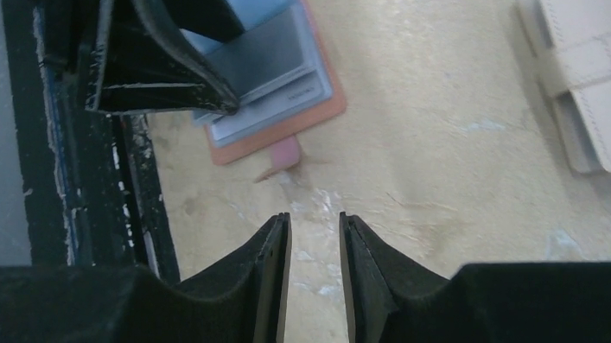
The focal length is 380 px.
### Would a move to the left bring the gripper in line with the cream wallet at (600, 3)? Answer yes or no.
No

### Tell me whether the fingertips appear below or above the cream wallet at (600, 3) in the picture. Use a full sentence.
In the picture, the fingertips are below the cream wallet at (600, 3).

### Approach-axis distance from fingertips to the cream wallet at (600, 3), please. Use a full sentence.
The cream wallet at (600, 3) lies ahead of the gripper tips, along the gripper axis, by 0.08 m.

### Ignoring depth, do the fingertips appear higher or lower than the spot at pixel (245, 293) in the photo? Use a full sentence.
The fingertips are higher in the photo.

